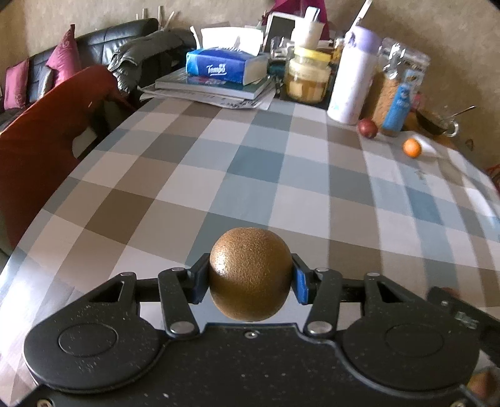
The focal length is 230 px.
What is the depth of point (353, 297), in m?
0.089
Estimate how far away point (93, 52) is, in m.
1.194
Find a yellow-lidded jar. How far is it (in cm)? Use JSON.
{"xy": [308, 71], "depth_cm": 40.1}
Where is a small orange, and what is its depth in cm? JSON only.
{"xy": [412, 147], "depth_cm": 35.0}
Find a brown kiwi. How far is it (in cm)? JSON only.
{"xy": [250, 260], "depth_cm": 11.6}
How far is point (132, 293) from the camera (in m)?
0.076
